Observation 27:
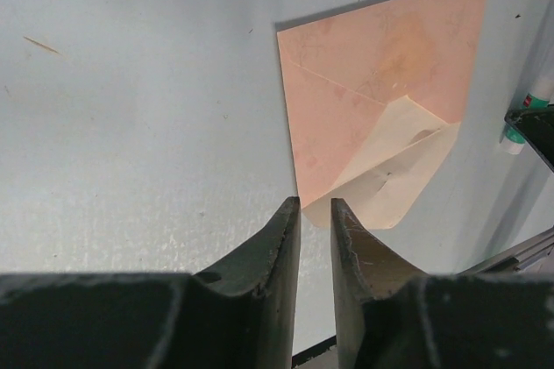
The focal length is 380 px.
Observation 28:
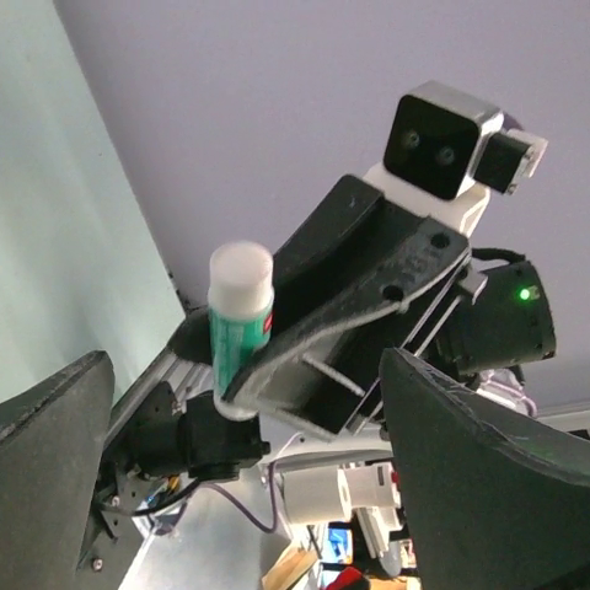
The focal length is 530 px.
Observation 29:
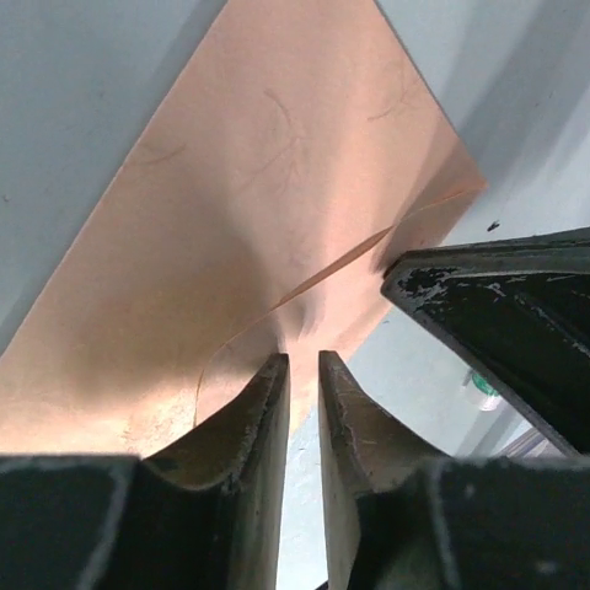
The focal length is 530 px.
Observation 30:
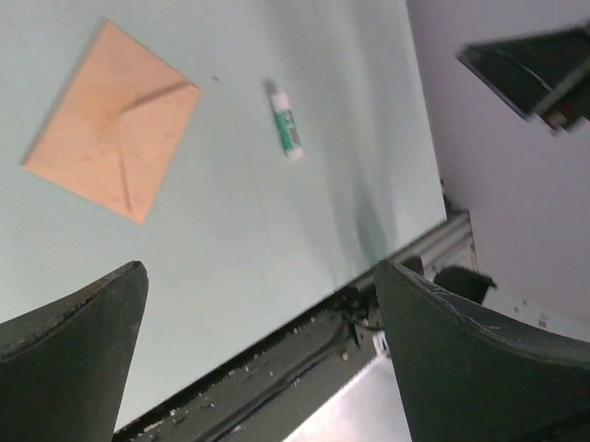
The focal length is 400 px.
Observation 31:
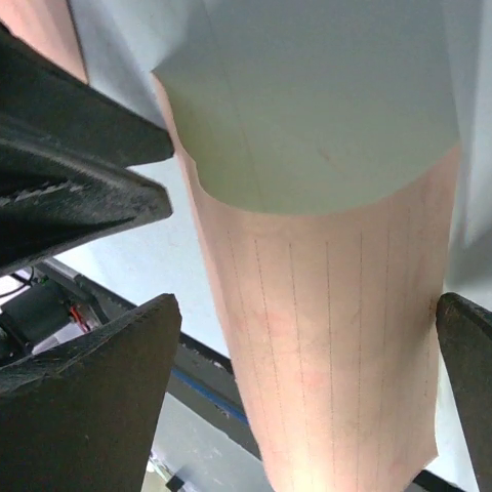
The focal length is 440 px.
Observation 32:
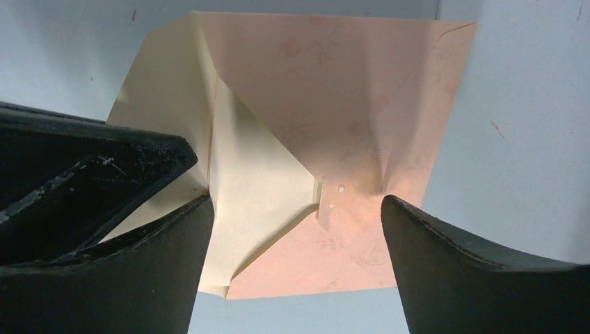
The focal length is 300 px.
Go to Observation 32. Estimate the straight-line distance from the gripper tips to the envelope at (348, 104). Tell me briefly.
Roughly 5.3 cm.
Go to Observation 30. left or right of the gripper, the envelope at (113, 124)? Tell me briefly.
Left, as far as I can tell.
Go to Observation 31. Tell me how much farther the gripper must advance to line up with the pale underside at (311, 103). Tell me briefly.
That'd be 4.8 cm.
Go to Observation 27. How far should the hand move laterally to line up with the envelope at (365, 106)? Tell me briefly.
Something like 3.0 cm to the right.
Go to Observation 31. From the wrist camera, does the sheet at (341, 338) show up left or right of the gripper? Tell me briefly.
Easy: right.
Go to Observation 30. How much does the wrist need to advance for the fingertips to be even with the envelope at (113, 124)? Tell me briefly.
About 23.2 cm along the axis.
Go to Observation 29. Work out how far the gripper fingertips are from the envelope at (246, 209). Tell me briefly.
I'd put it at 5.8 cm.
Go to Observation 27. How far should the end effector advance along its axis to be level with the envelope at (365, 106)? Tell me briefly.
Around 9.2 cm forward.
